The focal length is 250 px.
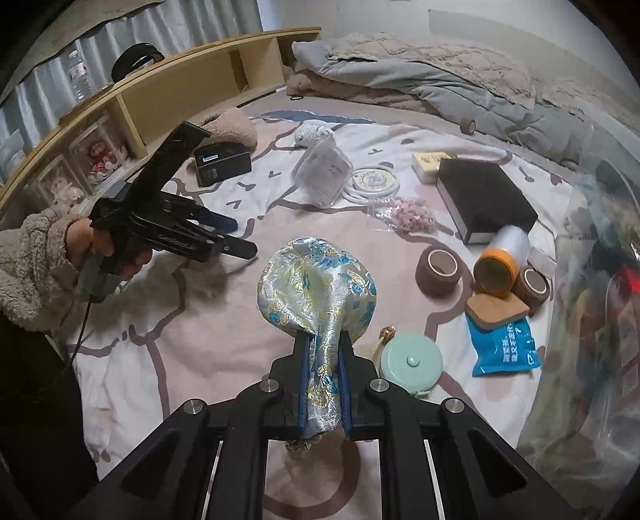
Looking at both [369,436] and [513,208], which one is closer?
[369,436]

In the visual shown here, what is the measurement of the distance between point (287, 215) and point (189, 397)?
23.8 cm

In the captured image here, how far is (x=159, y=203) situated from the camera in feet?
0.583

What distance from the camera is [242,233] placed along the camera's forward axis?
11.85 inches

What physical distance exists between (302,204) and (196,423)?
29.6 cm

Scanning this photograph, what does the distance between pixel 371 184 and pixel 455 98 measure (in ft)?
1.568

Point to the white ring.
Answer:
(374, 182)

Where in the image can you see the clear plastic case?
(322, 170)

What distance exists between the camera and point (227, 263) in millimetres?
264

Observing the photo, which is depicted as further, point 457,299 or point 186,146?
point 457,299

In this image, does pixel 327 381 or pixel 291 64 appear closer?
pixel 327 381

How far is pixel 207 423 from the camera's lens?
63 mm

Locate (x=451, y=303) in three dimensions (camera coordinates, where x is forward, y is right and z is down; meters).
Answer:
(0.206, 0.118, 0.025)

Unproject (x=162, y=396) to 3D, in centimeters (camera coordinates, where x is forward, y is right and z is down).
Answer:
(16.8, -14.3, 10.7)

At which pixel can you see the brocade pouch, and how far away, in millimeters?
(316,288), 121 millimeters

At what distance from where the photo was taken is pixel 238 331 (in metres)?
0.208

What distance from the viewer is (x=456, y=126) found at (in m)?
0.489

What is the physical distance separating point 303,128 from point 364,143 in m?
0.165

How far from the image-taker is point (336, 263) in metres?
0.125

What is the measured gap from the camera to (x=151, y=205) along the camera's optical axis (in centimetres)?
16.8
